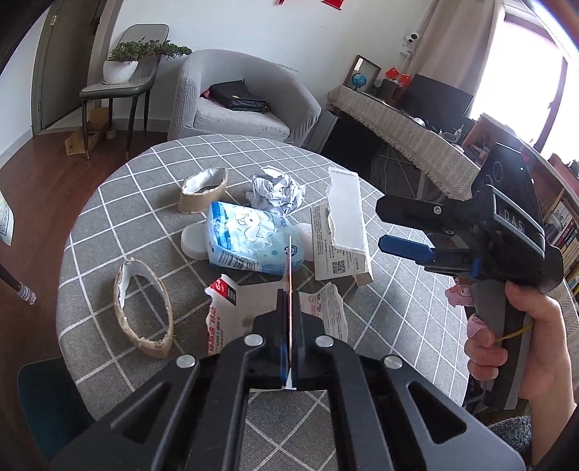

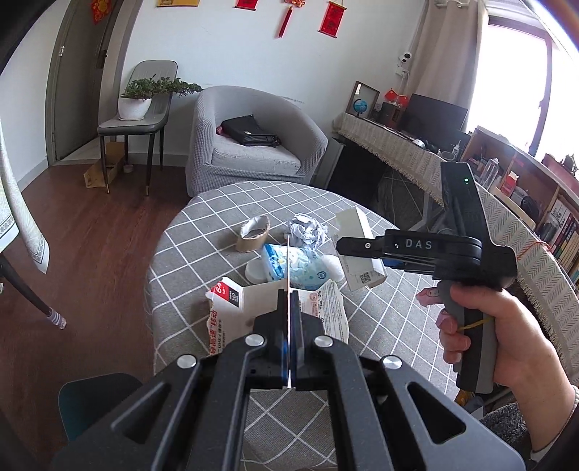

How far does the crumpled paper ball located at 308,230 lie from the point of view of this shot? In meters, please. 0.284
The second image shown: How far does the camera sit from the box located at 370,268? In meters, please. 0.209
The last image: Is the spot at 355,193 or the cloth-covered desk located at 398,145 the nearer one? cloth-covered desk located at 398,145
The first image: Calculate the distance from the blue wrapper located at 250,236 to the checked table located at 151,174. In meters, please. 0.138
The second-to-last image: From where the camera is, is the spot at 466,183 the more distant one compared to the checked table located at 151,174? Yes
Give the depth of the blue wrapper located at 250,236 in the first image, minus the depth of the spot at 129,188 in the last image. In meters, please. -0.974
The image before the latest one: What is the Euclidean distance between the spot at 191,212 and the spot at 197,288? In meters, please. 0.076
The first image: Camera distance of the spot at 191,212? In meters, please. 0.184
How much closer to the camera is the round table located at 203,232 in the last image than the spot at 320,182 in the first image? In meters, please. 0.054
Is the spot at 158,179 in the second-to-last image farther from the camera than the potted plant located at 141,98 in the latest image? No
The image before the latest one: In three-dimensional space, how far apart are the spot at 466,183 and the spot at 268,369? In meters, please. 0.915
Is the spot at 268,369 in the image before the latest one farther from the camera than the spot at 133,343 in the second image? No
